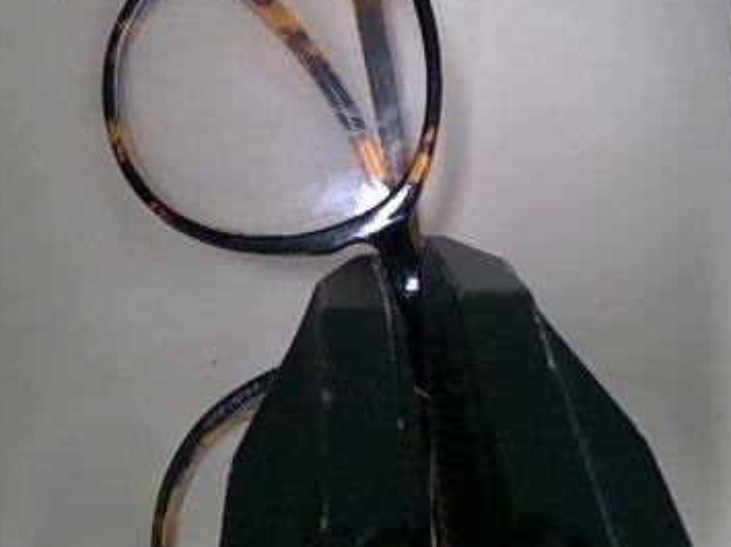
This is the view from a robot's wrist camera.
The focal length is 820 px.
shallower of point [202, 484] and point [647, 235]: point [202, 484]
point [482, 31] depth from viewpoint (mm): 129
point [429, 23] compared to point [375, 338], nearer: point [375, 338]
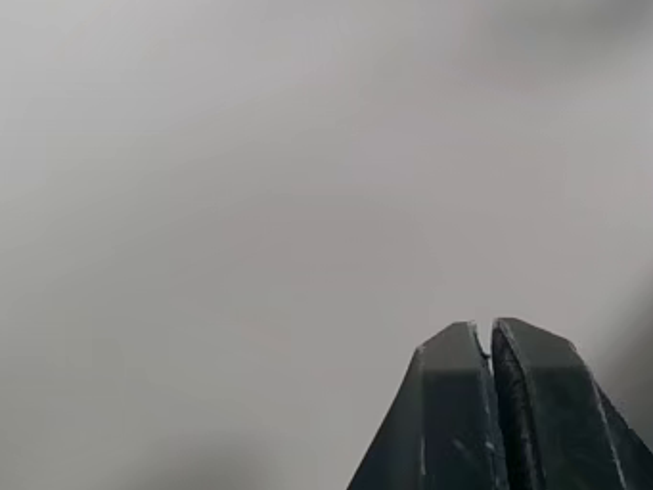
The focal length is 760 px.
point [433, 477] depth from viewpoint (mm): 64
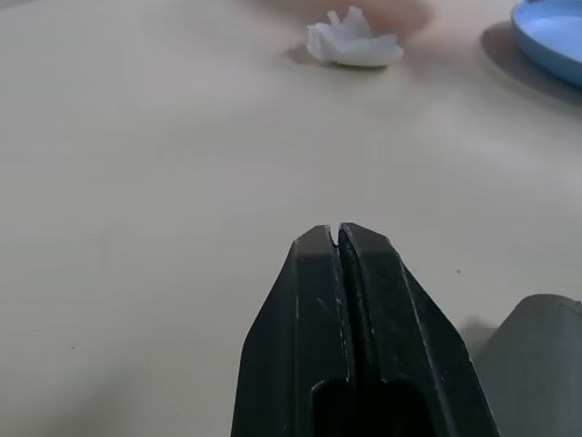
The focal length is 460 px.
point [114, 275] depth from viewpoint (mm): 188
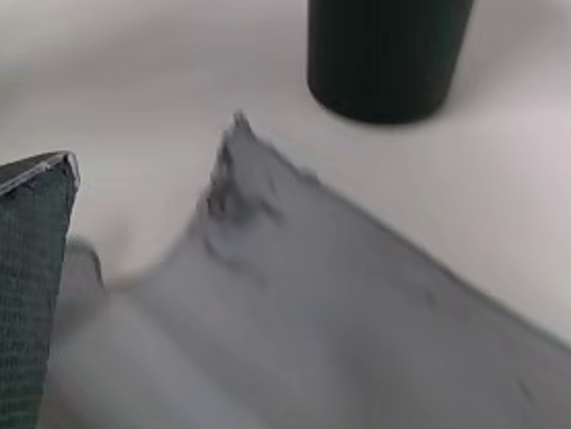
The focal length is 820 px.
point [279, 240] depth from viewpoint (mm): 256
